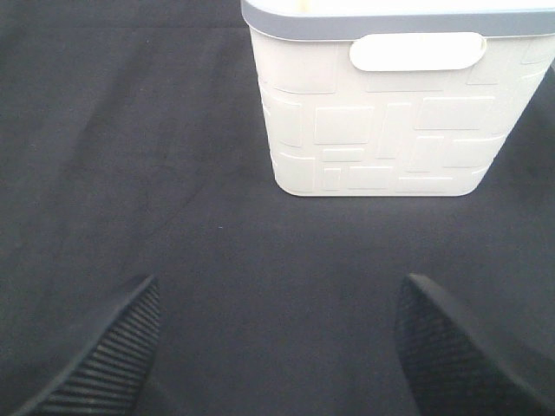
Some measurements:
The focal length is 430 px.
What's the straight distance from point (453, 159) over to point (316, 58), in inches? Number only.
7.4
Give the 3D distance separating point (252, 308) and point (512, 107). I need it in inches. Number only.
11.2
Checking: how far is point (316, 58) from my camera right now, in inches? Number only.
12.6
